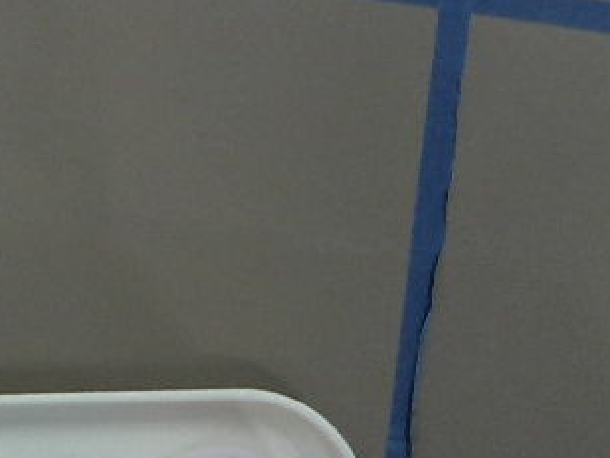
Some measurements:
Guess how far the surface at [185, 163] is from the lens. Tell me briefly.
That's 27.0cm.
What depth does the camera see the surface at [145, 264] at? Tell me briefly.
26.8cm or so.
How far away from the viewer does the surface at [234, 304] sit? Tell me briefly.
It's 27.2cm away.
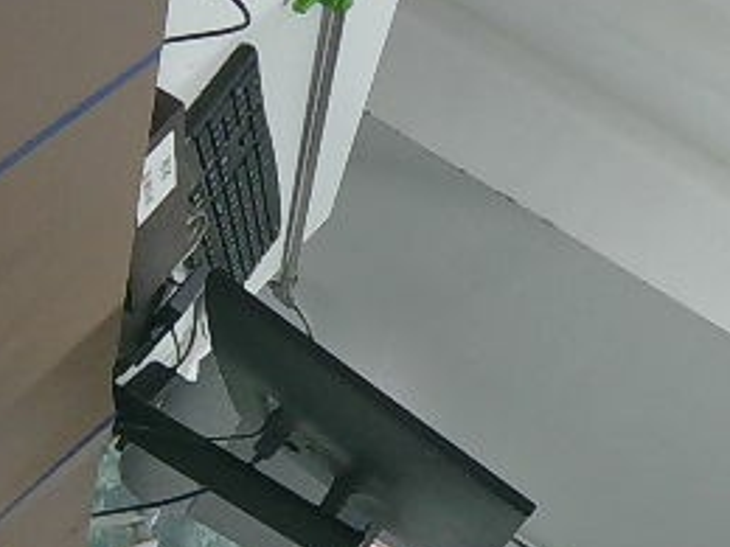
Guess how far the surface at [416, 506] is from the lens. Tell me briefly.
That's 116.6cm.
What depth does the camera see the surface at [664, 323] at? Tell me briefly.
240.2cm or so.
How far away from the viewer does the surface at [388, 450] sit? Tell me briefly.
It's 107.1cm away.
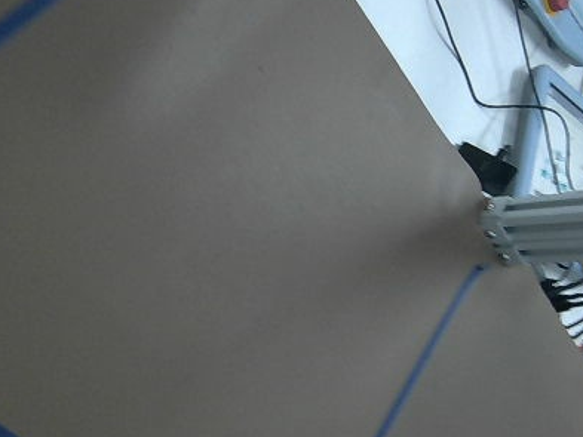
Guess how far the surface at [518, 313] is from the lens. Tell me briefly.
That's 71.5cm.
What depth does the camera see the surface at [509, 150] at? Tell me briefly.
83.8cm or so.
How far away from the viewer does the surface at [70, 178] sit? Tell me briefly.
It's 41.0cm away.
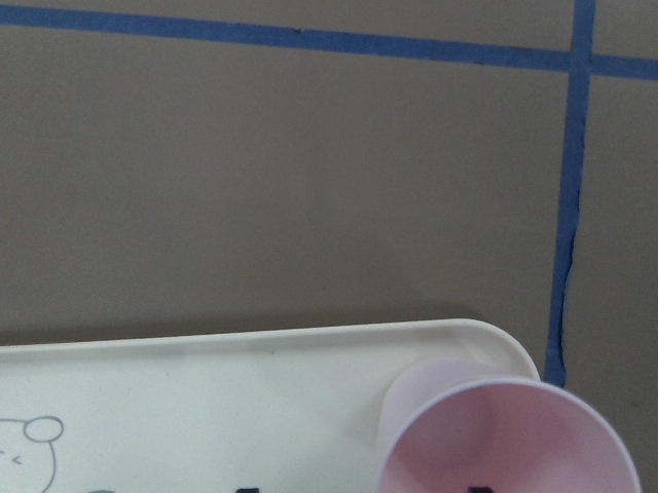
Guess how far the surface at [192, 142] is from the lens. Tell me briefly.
That's 22.6cm.
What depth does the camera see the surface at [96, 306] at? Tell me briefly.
22.5cm or so.
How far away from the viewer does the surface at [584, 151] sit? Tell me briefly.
It's 22.1cm away.
